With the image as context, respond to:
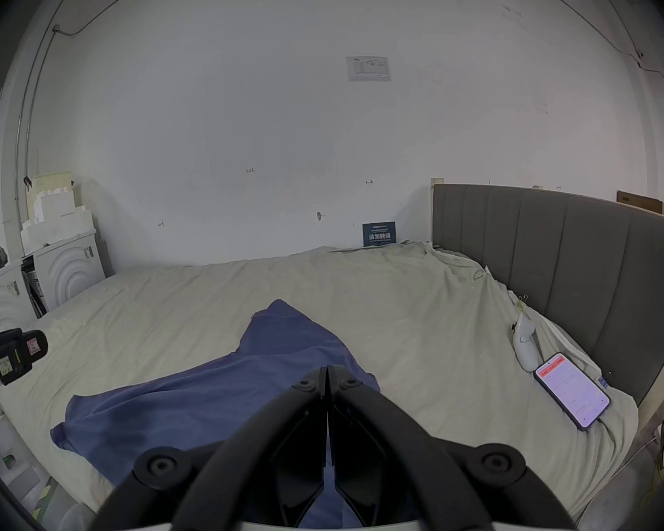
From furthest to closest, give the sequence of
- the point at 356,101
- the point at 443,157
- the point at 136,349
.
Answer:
the point at 443,157 → the point at 356,101 → the point at 136,349

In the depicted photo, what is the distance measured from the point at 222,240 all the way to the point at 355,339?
1040 millimetres

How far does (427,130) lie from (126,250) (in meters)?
2.033

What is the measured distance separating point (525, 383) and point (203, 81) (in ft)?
5.723

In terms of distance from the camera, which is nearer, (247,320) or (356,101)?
(247,320)

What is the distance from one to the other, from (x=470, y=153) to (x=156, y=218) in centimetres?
189.1

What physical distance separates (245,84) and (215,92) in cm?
17.7

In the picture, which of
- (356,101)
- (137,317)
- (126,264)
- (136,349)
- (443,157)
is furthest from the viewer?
(126,264)

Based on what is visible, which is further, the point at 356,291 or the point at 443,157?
the point at 443,157

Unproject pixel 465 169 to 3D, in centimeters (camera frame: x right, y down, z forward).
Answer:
(74.5, -53.6, 111.3)

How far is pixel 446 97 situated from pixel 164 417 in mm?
1653

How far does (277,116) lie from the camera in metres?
1.027

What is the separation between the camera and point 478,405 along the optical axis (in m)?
0.275

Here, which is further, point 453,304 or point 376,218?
point 376,218

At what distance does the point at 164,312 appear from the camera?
2.076 ft

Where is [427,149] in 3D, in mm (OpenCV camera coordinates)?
(505, -614, 1084)

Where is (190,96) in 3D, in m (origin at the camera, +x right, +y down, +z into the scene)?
(-0.802, -0.957, 0.949)

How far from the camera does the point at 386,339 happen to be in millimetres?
465

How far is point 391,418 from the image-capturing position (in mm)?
62

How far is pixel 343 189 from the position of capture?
115.7 cm

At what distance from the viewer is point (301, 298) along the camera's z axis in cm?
67.8

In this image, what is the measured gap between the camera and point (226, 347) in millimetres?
480

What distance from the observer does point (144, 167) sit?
1068mm
